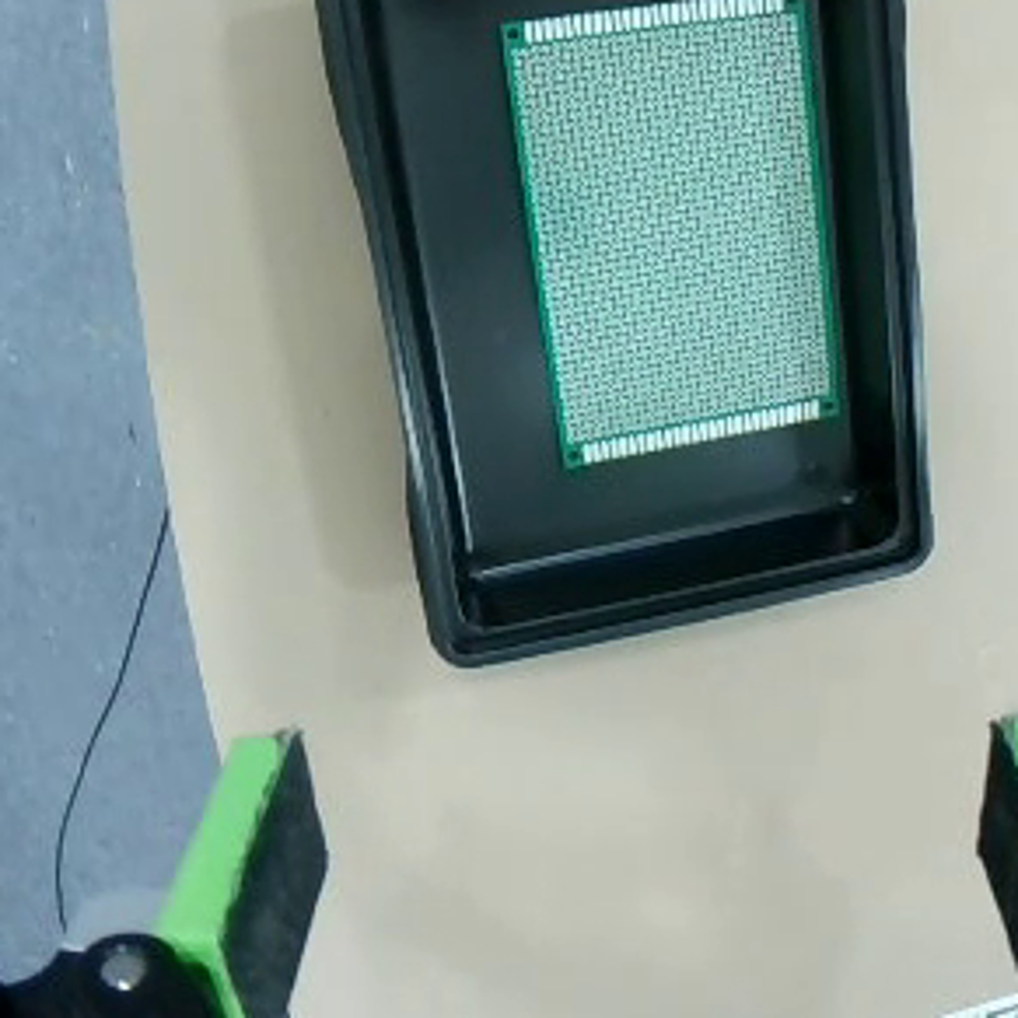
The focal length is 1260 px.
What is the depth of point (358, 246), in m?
0.314
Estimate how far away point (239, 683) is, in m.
0.337
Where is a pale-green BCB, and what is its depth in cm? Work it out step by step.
Pixel: (676, 232)
Edge pixels: (651, 3), (707, 440)
Size in the image = √((707 - 651)² + (440 - 3)²) = 441 px
Real size ≈ 11.9 cm
Distance = focal length × real size / size in the image = 1260 × 11.9 / 441 = 34.0 cm
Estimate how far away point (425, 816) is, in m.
0.362
